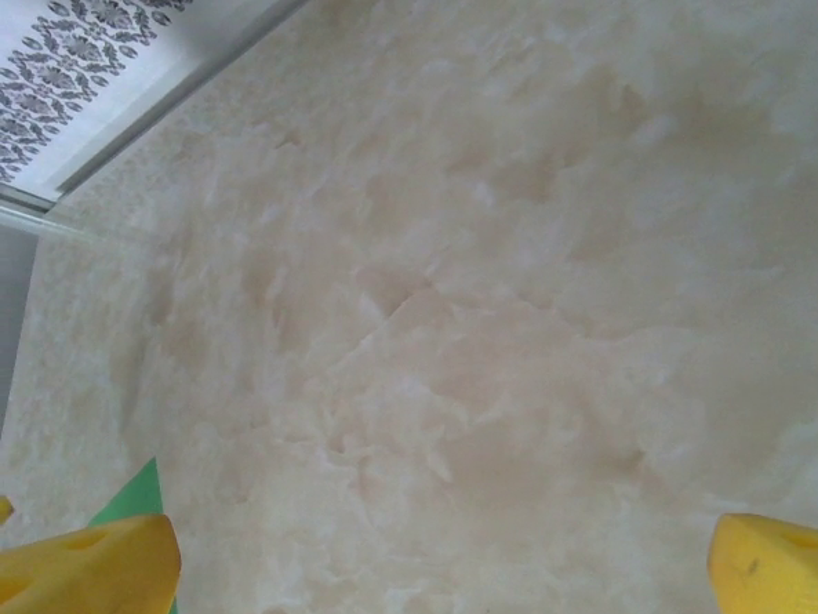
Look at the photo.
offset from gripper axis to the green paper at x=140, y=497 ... 8.9 inches to the left; 8.3 inches down.
